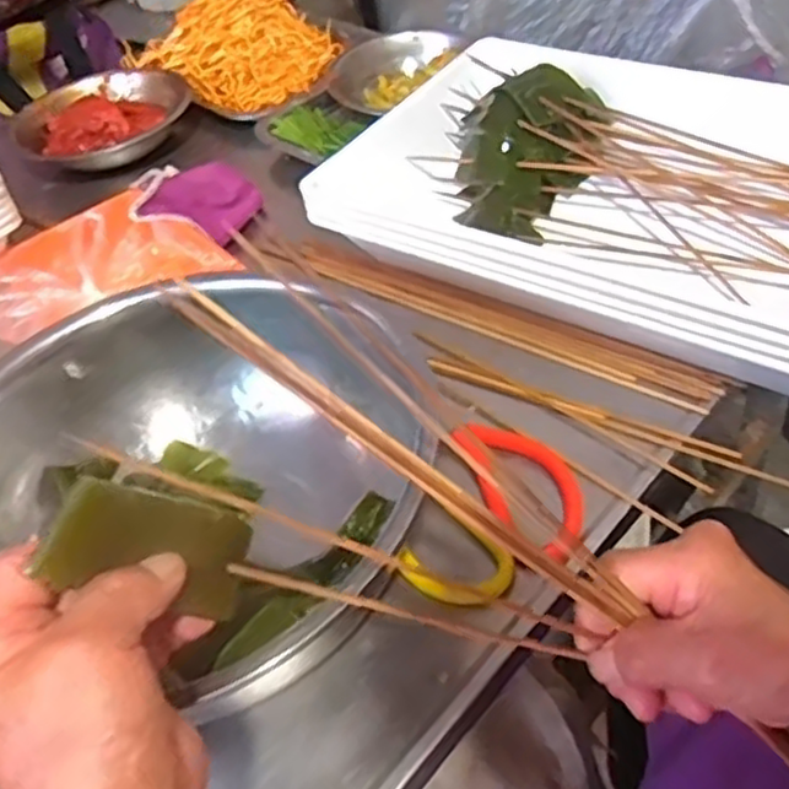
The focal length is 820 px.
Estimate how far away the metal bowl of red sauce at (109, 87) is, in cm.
79.7
